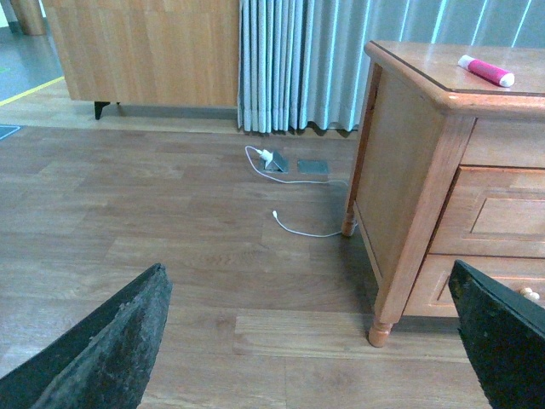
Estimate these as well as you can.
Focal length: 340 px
Give the fingertip-relative position of the pink marker, gripper frame. Answer: 270 mm right / 3 mm up / 349 mm forward
